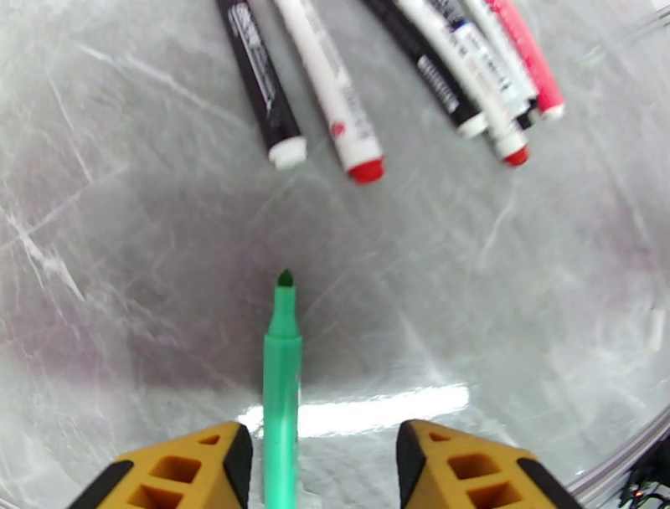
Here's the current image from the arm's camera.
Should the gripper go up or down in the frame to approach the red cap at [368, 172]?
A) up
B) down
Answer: A
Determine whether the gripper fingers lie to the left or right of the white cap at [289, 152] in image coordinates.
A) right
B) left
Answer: A
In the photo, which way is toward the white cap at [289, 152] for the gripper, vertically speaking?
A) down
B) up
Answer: B
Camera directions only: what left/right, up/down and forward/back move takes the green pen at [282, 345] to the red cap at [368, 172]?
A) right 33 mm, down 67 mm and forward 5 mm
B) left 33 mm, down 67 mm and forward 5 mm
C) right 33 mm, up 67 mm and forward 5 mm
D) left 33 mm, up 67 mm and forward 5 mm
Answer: C
